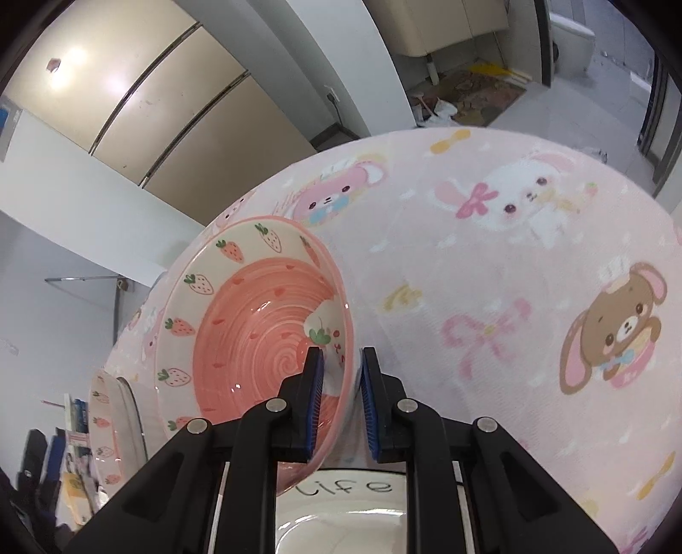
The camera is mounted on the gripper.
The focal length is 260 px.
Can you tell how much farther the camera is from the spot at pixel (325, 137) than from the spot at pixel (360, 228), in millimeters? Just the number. 1169
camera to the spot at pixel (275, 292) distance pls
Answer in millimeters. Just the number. 145
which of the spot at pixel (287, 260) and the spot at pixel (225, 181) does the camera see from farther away spot at pixel (225, 181)
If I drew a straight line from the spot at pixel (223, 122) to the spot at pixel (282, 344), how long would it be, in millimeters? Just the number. 793
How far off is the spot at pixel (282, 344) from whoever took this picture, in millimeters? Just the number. 146
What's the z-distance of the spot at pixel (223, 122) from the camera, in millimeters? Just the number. 626
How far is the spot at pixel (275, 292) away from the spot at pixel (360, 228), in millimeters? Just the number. 64
